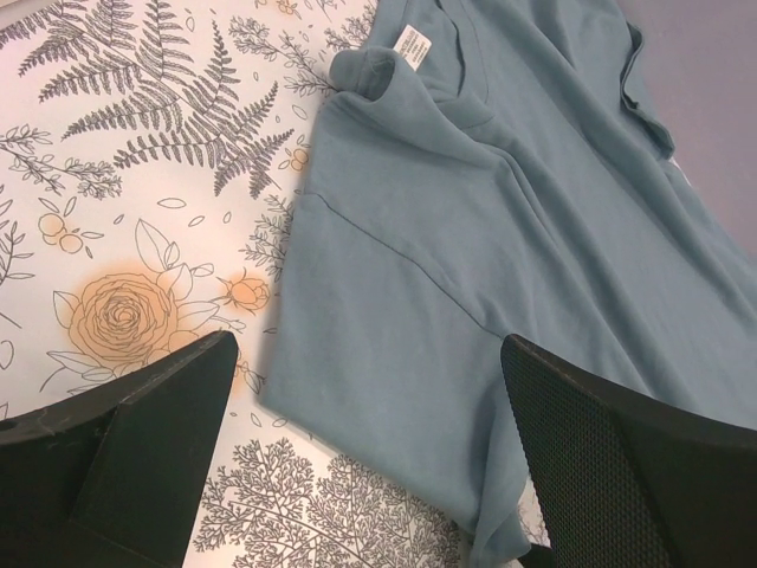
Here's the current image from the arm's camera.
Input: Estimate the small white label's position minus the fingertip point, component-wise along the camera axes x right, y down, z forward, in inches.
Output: (1.2, -6.9, 6.0)
